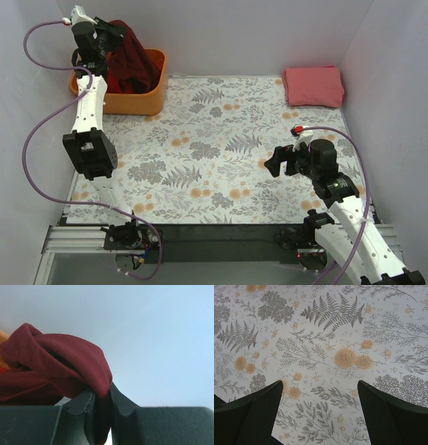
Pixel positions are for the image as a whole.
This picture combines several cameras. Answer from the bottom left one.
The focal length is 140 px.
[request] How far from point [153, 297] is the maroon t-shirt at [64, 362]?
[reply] Around 23.7 centimeters
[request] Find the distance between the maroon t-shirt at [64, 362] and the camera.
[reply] Around 10.9 centimeters
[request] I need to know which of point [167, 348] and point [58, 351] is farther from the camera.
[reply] Point [167, 348]
